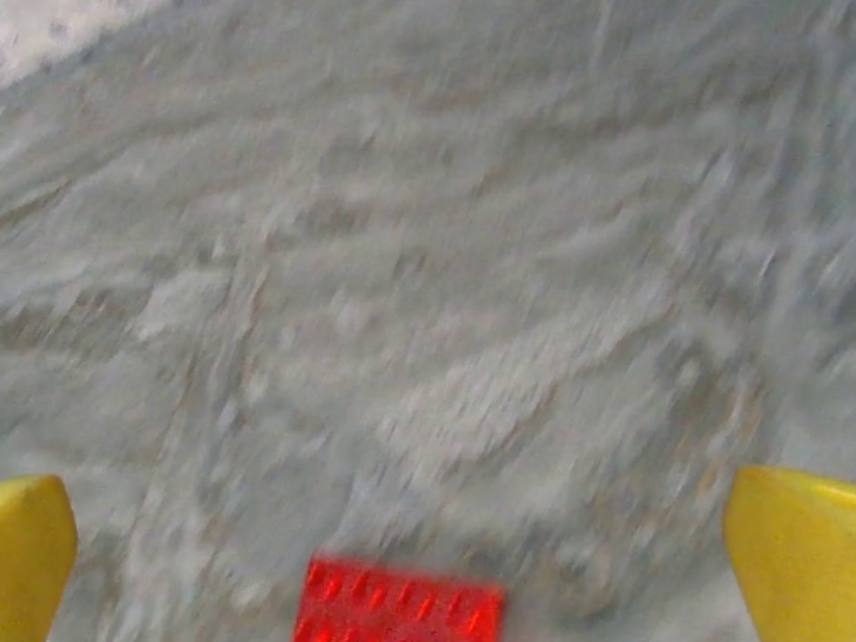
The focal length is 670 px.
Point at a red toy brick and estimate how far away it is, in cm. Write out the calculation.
Position in the image: (362, 613)
Edges: (300, 607), (498, 631)
Apparent size = √((498 - 300)² + (631 - 607)²) = 199 px
Actual size ≈ 6.4 cm
Depth = focal length × actual size / apparent size = 670 × 6.4 / 199 = 21.5 cm
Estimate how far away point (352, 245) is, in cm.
31.1
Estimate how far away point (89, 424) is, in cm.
31.0
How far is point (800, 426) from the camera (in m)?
0.213
